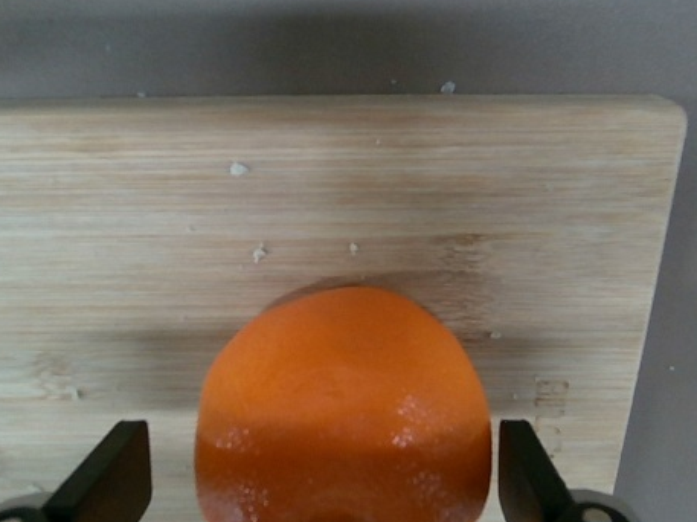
fingertips to the orange: 4.4 cm
the board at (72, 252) L/R of the gripper: left
Cam view up-or-down from the gripper's centerline for the board: up
